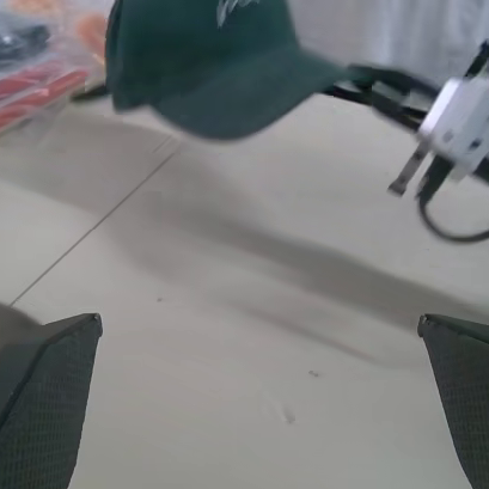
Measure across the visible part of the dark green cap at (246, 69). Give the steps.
Physical size ≈ 18.5 cm
Endpoints: (108, 69), (347, 69)
Size in the image = 347 - 108 = 239 px
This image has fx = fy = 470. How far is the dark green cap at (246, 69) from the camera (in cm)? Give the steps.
Depth = focal length × physical size / size in the image = 470 × 18.5 / 239 = 36.4 cm
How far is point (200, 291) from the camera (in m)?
0.369
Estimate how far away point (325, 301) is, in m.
0.376
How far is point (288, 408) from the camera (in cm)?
30.2
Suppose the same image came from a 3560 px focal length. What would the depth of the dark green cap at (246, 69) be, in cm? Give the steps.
Depth = focal length × physical size / size in the image = 3560 × 18.5 / 239 = 275.6 cm
